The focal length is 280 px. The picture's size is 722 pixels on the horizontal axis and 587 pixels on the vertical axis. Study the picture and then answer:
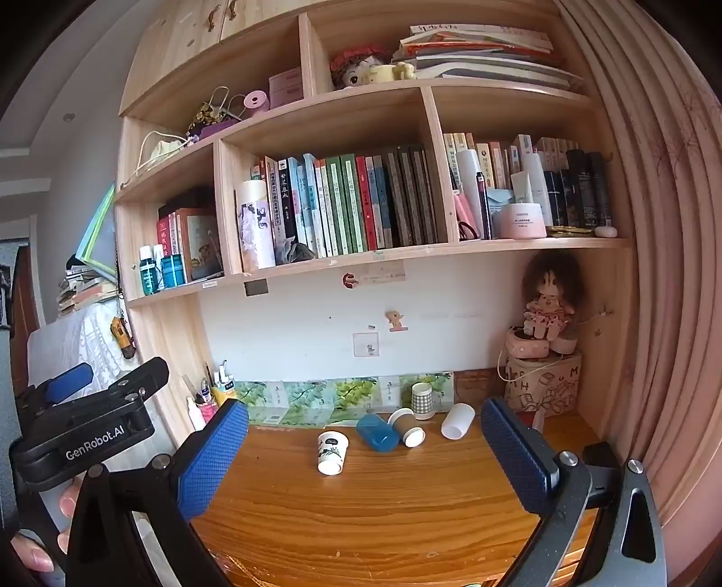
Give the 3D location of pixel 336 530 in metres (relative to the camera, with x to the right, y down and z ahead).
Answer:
(-0.052, 0.382, 0.395)

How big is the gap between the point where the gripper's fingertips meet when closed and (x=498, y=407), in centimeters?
6.1

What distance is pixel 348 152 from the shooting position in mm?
617

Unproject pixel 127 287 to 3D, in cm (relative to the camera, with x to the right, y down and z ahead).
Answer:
(-62.1, -8.1, 52.8)

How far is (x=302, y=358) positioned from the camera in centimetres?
81.4

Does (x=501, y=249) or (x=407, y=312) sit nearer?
(x=501, y=249)

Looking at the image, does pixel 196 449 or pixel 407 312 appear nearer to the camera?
pixel 196 449

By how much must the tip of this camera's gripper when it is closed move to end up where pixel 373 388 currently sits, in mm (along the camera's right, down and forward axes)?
(24, 168, 672)

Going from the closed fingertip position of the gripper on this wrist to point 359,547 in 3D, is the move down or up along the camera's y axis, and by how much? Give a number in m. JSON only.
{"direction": "down", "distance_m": 0.349}

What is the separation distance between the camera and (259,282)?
77.7 centimetres

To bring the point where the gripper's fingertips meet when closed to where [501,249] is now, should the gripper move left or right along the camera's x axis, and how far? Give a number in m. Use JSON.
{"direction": "right", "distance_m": 0.205}

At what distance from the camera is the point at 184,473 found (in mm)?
61

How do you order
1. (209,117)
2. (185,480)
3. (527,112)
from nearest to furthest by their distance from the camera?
(185,480) → (527,112) → (209,117)

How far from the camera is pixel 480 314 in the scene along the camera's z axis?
70.3 centimetres

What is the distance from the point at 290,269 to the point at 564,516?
448 mm

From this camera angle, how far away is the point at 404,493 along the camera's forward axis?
471 millimetres

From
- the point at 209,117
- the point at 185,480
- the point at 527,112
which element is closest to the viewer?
the point at 185,480

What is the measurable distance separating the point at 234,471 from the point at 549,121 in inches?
42.54

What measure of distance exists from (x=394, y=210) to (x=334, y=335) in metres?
0.391

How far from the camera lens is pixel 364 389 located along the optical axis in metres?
0.806

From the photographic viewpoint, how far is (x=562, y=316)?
0.554 meters

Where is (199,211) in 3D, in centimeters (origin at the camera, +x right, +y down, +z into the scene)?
(-47.3, -30.4, 65.3)

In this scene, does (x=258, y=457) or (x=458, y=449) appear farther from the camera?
(x=258, y=457)

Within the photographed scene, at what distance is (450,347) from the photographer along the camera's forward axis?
0.737 metres

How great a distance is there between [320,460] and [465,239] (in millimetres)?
517

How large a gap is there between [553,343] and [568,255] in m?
0.230

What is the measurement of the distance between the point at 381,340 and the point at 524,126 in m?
0.659
